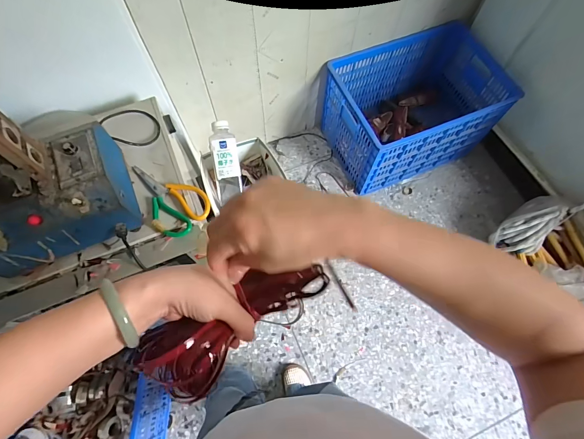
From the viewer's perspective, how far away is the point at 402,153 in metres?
1.297

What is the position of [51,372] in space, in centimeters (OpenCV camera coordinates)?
(-19.5, 12.4, 26.1)

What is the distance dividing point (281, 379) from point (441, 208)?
1040 mm

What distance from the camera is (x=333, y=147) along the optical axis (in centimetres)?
161.1

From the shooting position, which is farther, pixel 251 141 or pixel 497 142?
pixel 497 142

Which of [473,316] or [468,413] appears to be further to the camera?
[468,413]

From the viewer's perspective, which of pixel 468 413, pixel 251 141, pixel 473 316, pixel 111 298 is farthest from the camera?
pixel 468 413

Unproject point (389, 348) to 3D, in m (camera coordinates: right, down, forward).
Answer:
(0.399, 0.527, 1.321)

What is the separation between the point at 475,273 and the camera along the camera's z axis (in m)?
0.241

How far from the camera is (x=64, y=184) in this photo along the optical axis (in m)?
0.504

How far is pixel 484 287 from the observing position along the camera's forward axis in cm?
23.8

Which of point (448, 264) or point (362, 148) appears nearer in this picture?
point (448, 264)

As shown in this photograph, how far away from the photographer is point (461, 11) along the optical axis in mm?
1356

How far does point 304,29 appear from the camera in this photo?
1.138 m

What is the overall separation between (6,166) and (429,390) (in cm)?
146.0

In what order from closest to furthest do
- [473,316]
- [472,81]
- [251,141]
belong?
[473,316]
[251,141]
[472,81]

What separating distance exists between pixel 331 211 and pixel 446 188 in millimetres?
1514

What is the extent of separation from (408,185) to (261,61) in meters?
0.880

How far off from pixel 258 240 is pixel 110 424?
119.4cm

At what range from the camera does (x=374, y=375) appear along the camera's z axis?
1.285 m

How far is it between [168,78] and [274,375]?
1152 millimetres

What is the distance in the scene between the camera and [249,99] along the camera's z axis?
1322 millimetres

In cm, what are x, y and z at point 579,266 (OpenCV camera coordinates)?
(112.4, 18.2, 125.8)
